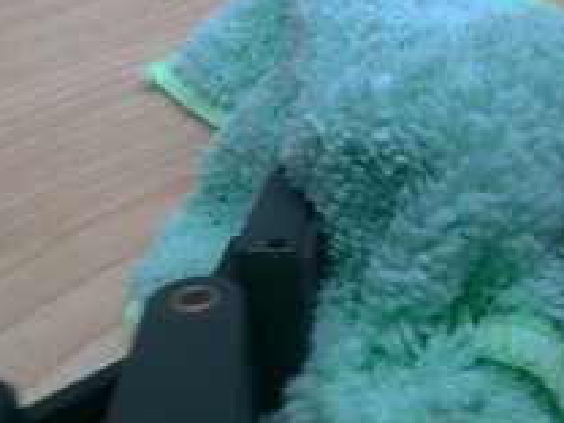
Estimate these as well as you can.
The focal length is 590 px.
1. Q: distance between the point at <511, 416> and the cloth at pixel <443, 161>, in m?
0.036 m
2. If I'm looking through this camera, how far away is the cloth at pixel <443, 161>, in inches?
3.2 in
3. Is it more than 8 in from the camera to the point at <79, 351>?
No
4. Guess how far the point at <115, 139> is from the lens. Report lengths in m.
0.149 m
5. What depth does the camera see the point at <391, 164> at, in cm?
8.3 cm
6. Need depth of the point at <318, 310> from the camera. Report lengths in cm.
8.6 cm
